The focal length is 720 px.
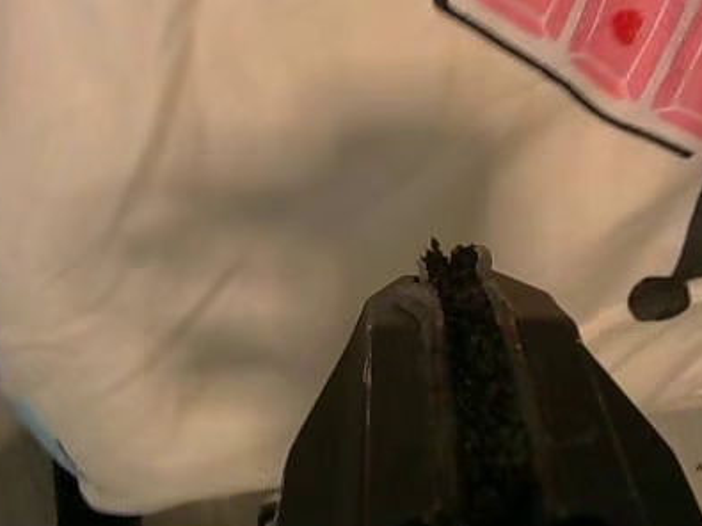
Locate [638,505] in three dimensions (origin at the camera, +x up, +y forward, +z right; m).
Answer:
(-0.021, 0.062, 0.025)

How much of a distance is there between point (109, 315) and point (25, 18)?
0.071 metres

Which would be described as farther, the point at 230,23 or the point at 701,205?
the point at 701,205

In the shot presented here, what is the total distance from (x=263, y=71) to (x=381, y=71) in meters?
0.027

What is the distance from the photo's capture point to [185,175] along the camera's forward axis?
0.163 m

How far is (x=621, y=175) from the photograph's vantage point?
0.626ft

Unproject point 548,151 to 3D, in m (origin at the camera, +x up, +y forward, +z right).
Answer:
(0.029, 0.186, 0.051)

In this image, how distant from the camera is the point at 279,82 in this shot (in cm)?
15.7

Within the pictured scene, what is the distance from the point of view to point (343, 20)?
6.11 inches

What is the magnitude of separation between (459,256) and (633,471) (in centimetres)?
4.4

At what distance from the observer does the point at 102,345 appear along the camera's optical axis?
0.595 feet

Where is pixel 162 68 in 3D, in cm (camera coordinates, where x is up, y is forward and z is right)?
(4.1, 15.2, -4.0)

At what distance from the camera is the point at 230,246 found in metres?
0.175

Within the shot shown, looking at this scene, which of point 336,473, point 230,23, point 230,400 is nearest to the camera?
point 336,473

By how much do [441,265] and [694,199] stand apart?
0.131 metres

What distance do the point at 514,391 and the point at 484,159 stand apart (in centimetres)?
11.8

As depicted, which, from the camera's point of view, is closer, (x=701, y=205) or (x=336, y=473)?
(x=336, y=473)

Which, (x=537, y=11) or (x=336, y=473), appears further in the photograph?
(x=537, y=11)

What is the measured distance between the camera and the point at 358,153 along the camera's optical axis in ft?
0.554

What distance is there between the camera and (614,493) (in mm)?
63

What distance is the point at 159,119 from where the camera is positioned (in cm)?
15.6

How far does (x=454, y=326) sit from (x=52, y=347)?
0.442 feet

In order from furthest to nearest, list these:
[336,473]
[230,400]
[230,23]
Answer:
[230,400], [230,23], [336,473]
